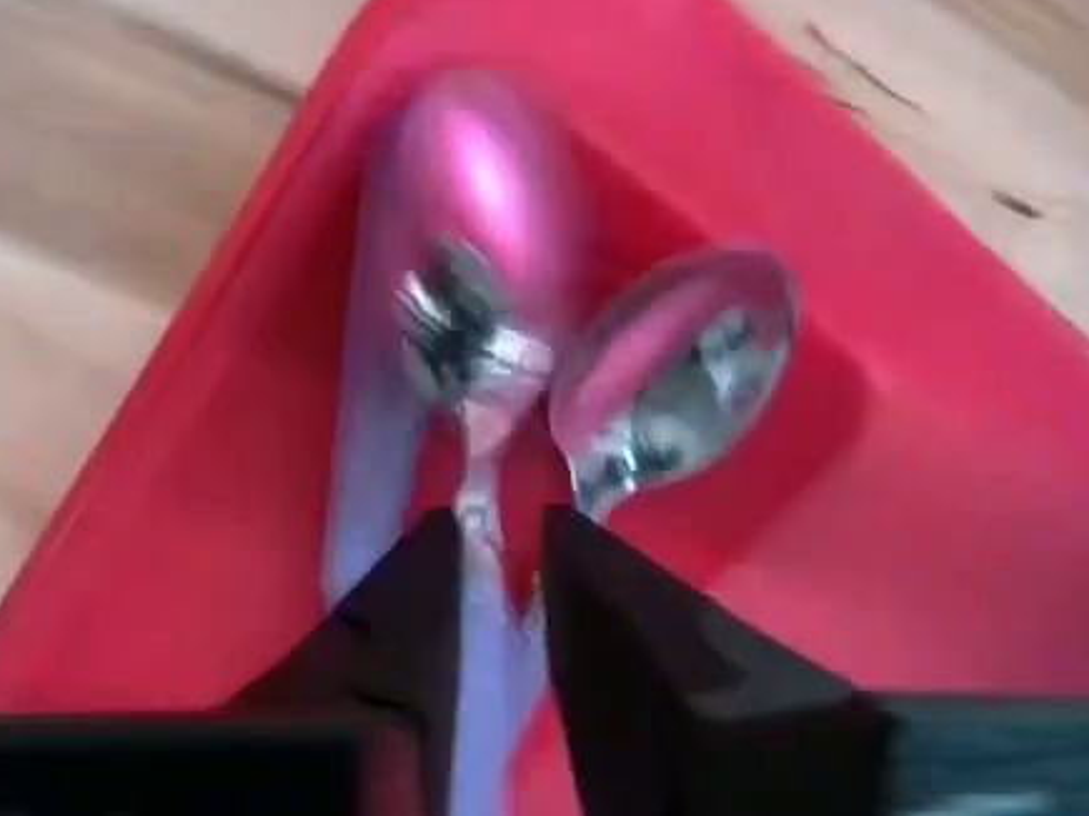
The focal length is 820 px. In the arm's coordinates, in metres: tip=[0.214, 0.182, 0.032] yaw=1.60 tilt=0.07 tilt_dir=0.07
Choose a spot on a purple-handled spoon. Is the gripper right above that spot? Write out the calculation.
Purple-handled spoon: at (471, 276)
Going straight down, the gripper lands at: (489, 441)
Offset right in the picture ≈ -0.004 m
Offset up in the picture ≈ 0.027 m
Picture right, in the arm's axes = (cos(yaw), sin(yaw)) = (cos(1.60), sin(1.60)) = (-0.029, 1.000)
Picture up, in the arm's axes = (-sin(yaw), cos(yaw)) = (-1.000, -0.029)
Move = offset right × picture right + offset up × picture up = -0.004 × (-0.029, 1.000) + 0.027 × (-1.000, -0.029) = (-0.027, -0.005) m
Goal = tip + move = (0.214, 0.182) + (-0.027, -0.005) = (0.187, 0.177) m
Length of the move = √((-0.027)² + (-0.005)²) = 0.027 m
Lined up (within 0.02 m)? 0.027 ≥ 0.02, so no
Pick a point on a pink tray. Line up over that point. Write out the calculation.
Pink tray: at (1012, 574)
Going straight down, the gripper lands at: (489, 441)
Offset right in the picture ≈ 0.115 m
Offset up in the picture ≈ -0.042 m
Picture right, in the arm's axes = (cos(yaw), sin(yaw)) = (cos(1.60), sin(1.60)) = (-0.029, 1.000)
Picture up, in the arm's axes = (-sin(yaw), cos(yaw)) = (-1.000, -0.029)
Move = offset right × picture right + offset up × picture up = 0.115 × (-0.029, 1.000) + (-0.042) × (-1.000, -0.029) = (0.039, 0.116) m
Goal = tip + move = (0.214, 0.182) + (0.039, 0.116) = (0.253, 0.298) m
Length of the move = √(0.039² + 0.116²) = 0.122 m
Lined up before the move (within 0.02 m)? 0.122 ≥ 0.02, so no
